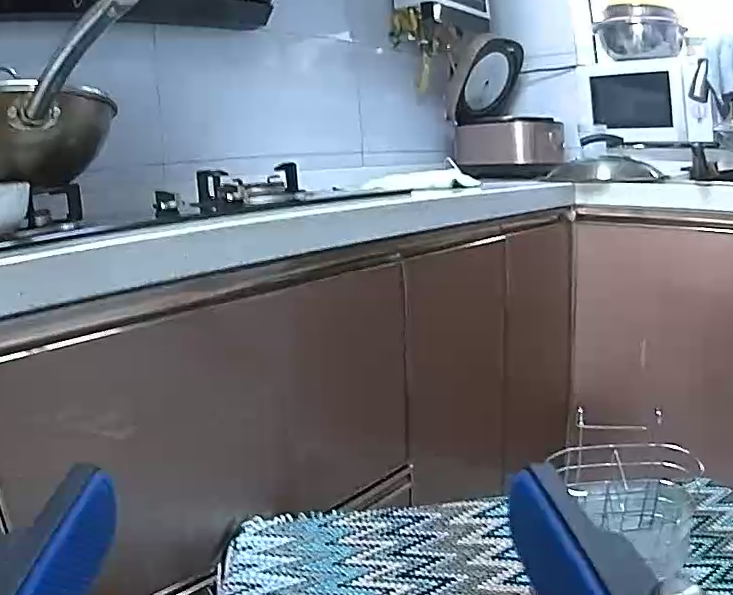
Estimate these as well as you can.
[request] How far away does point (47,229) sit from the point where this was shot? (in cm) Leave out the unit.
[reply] 66.3
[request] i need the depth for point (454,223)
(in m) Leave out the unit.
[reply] 0.907
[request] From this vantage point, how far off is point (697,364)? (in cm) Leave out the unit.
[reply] 113.1
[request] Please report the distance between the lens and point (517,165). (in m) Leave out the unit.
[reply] 1.630
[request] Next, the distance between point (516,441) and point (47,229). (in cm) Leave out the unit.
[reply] 92.6
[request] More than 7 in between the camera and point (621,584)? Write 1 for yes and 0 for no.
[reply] 0
